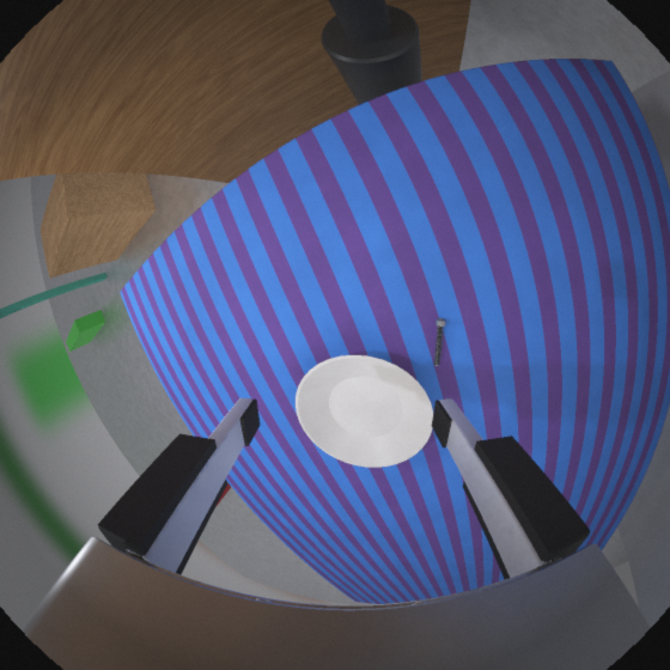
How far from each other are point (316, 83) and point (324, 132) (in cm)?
42.3

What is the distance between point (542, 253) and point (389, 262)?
0.14 metres

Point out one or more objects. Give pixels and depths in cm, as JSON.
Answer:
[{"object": "bolt", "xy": [439, 339], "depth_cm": 22.4}, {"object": "plate", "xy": [364, 410], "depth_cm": 27.8}]

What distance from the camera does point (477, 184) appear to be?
17.4cm

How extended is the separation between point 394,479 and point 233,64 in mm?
693

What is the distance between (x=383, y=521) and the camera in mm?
353

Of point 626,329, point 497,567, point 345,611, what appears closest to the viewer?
point 345,611

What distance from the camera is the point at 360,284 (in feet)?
0.77

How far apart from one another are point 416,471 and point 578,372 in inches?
8.77

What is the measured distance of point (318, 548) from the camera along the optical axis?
1.505ft

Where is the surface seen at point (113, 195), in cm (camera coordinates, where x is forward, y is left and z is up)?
(89.8, 112.7, 70.8)

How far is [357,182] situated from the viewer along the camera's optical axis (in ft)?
0.67

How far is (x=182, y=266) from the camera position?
0.955 ft

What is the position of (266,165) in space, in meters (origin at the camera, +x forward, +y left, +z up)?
(0.219, 0.067, 0.164)

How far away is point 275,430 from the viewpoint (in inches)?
13.31

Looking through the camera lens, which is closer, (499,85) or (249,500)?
(499,85)

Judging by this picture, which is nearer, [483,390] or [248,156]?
[483,390]

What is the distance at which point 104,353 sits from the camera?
192.4 cm
